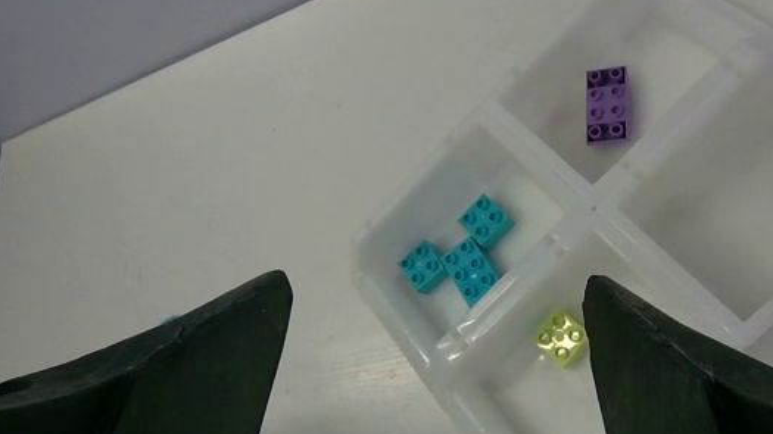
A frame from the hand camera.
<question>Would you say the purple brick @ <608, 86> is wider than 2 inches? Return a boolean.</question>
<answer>False</answer>
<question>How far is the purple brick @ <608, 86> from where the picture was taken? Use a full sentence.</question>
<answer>Measured from the camera, the purple brick @ <608, 86> is 18 inches away.</answer>
